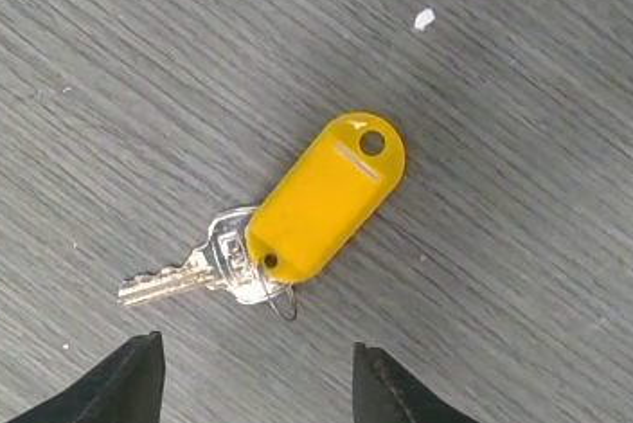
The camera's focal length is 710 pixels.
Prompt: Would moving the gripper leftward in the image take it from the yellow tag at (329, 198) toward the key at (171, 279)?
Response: yes

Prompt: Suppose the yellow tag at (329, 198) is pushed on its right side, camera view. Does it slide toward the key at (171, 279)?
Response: yes

